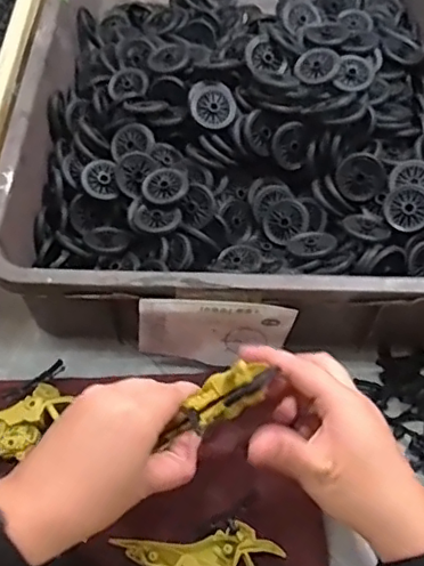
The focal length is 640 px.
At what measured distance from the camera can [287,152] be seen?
0.547 metres

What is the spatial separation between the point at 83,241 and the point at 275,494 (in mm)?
248

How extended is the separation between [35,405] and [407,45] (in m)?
0.460

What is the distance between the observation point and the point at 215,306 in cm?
41.7

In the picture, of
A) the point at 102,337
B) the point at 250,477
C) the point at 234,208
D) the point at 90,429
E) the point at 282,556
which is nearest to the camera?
the point at 90,429

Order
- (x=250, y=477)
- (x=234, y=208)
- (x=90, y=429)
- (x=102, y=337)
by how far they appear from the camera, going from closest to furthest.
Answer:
(x=90, y=429), (x=250, y=477), (x=102, y=337), (x=234, y=208)

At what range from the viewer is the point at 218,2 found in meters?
0.742

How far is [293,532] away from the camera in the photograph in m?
0.407

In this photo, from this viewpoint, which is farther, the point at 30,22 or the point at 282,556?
the point at 30,22

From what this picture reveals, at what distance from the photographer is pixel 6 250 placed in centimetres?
45.0

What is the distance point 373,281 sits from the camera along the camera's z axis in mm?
411

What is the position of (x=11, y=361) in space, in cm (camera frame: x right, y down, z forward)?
(-15.7, 6.2, 48.8)

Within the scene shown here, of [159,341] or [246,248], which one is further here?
[246,248]

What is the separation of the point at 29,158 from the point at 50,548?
0.300 metres

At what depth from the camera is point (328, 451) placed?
34.7 cm

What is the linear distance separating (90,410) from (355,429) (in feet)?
0.479

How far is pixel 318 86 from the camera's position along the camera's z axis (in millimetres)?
555

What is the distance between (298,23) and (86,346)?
1.141 ft

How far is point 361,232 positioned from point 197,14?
313 millimetres

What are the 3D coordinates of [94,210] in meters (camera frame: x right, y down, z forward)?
(-0.098, -0.058, 0.533)

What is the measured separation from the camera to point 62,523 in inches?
12.45

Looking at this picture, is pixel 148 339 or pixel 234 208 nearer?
pixel 148 339

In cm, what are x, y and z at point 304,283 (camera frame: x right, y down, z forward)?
(5.9, 0.2, 41.0)
